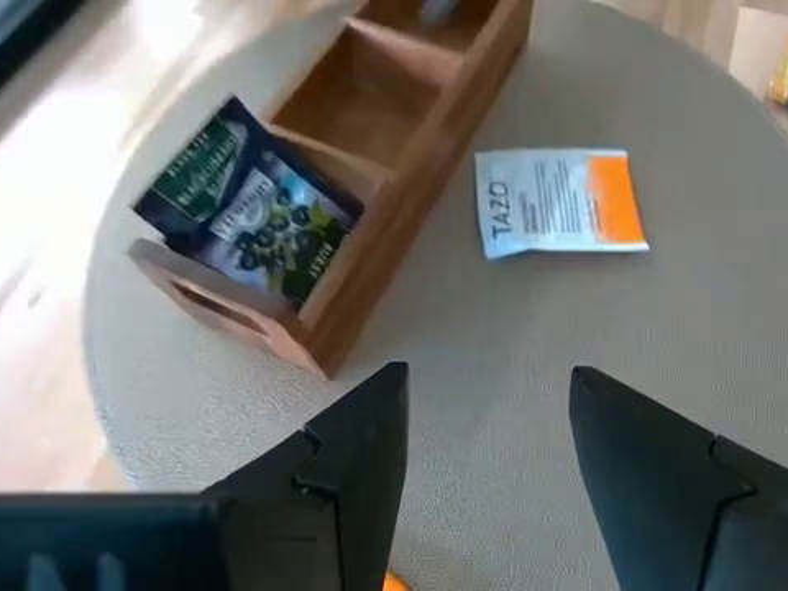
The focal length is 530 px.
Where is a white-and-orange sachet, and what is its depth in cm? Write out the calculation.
Location: (560, 201)
Opposite edges: (476, 206), (635, 197)
Apparent span = sqrt((635 - 476)^2 + (206 - 197)^2) = 159 px
Real span ≈ 8.2 cm
Distance from the camera = focal length * real span / apparent span = 530 * 8.2 / 159 = 27.3 cm
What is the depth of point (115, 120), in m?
0.31
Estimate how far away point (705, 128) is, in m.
0.30
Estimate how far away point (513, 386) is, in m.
0.24
